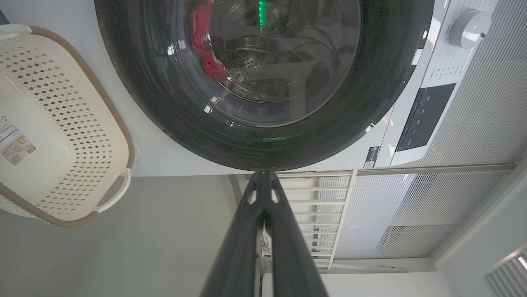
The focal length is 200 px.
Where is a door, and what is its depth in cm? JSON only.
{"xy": [156, 103], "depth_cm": 37.2}
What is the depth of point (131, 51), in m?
0.319
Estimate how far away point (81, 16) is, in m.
0.314
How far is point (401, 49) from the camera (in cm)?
29.6
